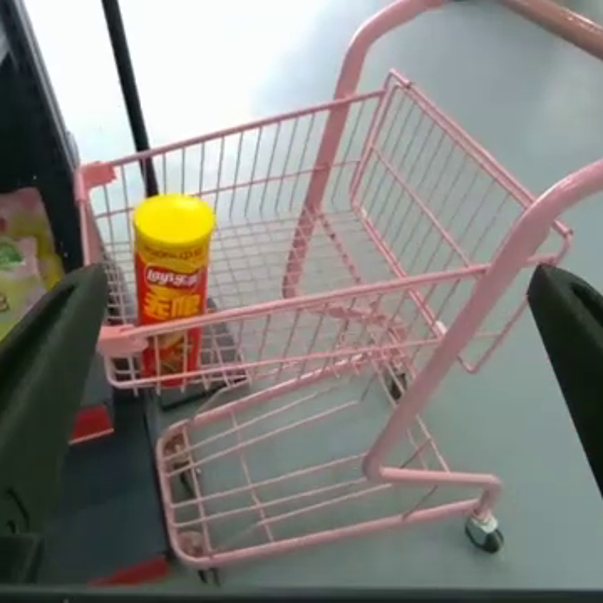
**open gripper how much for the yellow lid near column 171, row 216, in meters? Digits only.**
0.069

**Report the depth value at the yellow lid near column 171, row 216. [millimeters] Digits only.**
469

